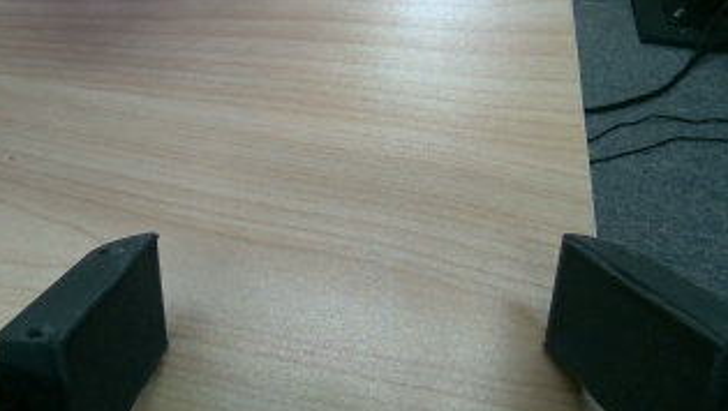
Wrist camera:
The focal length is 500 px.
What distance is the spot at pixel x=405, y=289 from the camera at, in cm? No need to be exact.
Close to 11 cm.
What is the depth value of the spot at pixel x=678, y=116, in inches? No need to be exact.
Its depth is about 48 in.
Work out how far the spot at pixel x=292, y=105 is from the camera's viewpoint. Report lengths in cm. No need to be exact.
Somewhere near 14 cm.
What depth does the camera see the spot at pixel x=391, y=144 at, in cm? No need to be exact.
That's 13 cm.
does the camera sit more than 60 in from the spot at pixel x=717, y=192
nope
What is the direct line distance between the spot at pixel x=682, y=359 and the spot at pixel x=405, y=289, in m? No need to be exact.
They're about 0.05 m apart.
